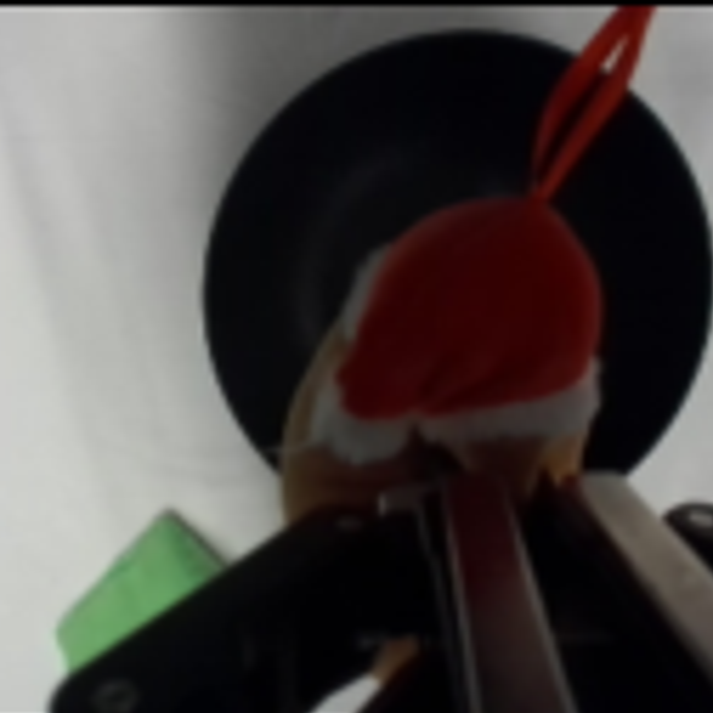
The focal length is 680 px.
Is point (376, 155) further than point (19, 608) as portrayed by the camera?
No

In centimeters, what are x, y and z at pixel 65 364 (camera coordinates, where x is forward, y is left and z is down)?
(29.7, 12.8, 0.4)

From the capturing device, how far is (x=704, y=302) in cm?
24.4

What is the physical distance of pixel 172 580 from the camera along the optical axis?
0.933ft

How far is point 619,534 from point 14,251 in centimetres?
27.6

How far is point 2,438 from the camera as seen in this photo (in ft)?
0.985

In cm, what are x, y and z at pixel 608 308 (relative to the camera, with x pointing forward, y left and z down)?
(27.8, -10.1, -1.9)

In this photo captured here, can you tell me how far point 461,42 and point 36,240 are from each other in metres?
0.189

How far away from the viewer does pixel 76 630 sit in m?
0.300

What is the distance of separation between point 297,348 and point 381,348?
150mm

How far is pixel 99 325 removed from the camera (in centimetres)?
29.5

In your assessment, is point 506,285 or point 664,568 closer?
point 664,568

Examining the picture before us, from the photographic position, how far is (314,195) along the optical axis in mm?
280

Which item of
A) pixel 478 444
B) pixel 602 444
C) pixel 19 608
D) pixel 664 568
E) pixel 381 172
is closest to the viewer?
pixel 664 568

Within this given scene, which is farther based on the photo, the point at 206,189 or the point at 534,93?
the point at 206,189

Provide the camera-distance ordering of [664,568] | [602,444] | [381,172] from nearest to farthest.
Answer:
1. [664,568]
2. [602,444]
3. [381,172]

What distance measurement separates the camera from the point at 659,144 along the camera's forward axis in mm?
240

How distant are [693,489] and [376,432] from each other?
0.231m

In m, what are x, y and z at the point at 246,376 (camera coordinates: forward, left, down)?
(0.251, 0.041, 0.007)

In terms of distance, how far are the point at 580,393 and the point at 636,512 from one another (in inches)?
1.42

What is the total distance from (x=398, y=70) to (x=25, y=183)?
6.38 inches

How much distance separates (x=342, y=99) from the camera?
0.258 m

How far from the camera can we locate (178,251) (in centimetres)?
29.2
